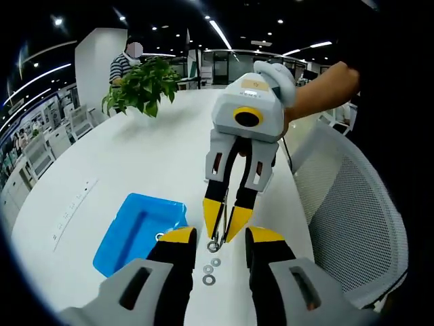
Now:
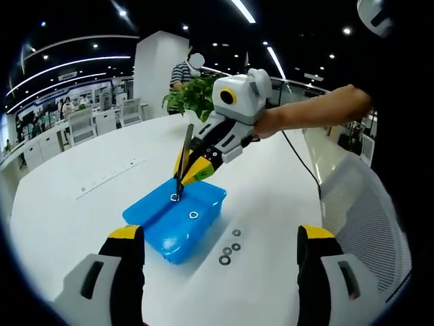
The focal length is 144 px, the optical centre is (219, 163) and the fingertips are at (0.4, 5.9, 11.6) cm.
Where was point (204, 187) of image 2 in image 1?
[160, 203]
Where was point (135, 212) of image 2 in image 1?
[104, 255]
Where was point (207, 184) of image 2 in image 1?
[162, 200]
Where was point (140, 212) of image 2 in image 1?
[108, 253]
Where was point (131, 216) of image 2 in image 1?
[101, 262]
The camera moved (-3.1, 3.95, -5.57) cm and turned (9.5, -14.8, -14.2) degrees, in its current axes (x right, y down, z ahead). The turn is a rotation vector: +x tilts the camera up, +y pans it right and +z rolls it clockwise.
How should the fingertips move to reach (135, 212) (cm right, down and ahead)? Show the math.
In image 1: (104, 255)
Lens distortion: too large to triangulate
Depth ≈ 21.7 cm
Right of the camera ≈ -15.2 cm
Down from the camera ≈ 8.9 cm
From the fingertips = (right, down, depth) - fingertips = (-15.2, 8.9, 21.7) - (0.4, 5.9, 11.6) = (-15.6, 3.0, 10.1) cm
Between the fingers? no
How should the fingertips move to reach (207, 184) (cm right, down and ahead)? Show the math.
In image 1: (162, 200)
Lens distortion: small
Without the rotation = (162, 200) rotated by (-9.5, 14.8, 14.2) degrees = (190, 212)
Disparity in y = 212 - 184 = 28 px
Pixels from centre = 212 - 163 = 49 px
Depth = (focal length × move down - pixels from centre × move ahead) / disparity = (144 × 3.95 - 49 × (-5.57)) / 28 = (568.8 - (-272.93)) / 28 = 841.73 / 28 = 30.1 cm
Right of the camera ≈ -2.7 cm
Down from the camera ≈ 4.4 cm
From the fingertips = (right, down, depth) - fingertips = (-2.7, 4.4, 30.1) - (0.4, 5.9, 11.6) = (-3.1, -1.5, 18.5) cm
Between the fingers? no
